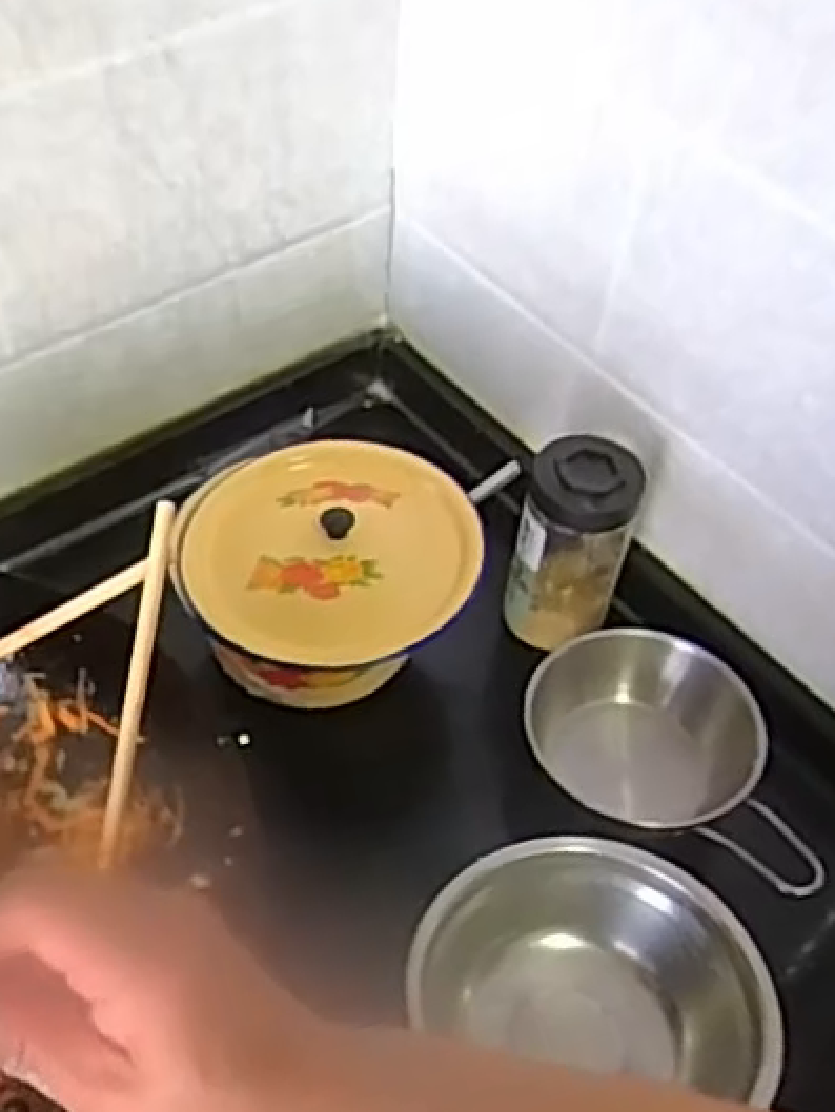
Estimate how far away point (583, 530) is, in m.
0.675
